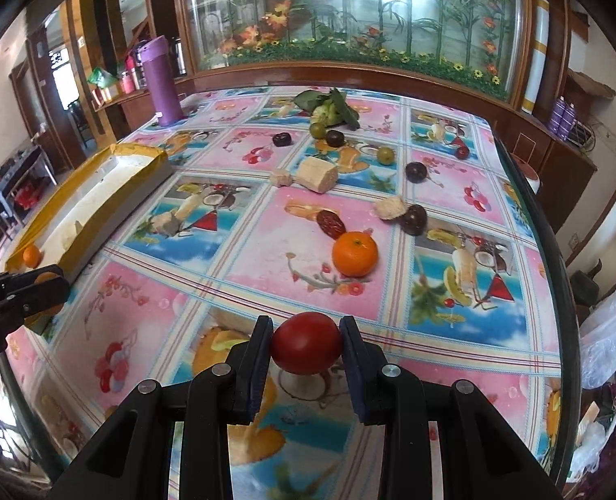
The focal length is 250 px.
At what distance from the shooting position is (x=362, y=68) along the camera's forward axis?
927mm

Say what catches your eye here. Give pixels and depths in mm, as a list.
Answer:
- red tomato [307, 343]: 99 mm
- date [332, 223]: 211 mm

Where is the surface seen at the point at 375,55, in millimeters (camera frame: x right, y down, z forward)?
(332, -942, 905)

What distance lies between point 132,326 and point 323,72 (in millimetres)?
1274

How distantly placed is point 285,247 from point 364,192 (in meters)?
0.111

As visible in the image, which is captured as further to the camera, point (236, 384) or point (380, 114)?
point (380, 114)

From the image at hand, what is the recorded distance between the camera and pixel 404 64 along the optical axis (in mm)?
889

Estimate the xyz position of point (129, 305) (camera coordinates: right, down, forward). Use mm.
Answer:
(-159, 48, 178)

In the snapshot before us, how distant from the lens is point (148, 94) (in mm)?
1093

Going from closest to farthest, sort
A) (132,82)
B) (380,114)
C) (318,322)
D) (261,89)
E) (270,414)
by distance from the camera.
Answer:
(318,322) → (270,414) → (380,114) → (261,89) → (132,82)

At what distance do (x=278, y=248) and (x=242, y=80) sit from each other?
135.0 centimetres

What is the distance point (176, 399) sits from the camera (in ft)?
0.208

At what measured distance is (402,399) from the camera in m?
0.061

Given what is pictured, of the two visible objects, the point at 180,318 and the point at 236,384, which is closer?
the point at 236,384

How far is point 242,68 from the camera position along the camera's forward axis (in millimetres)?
1059

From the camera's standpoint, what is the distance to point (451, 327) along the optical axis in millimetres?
161

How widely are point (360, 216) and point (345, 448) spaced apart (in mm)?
196

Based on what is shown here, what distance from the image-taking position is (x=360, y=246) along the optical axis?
0.179 meters
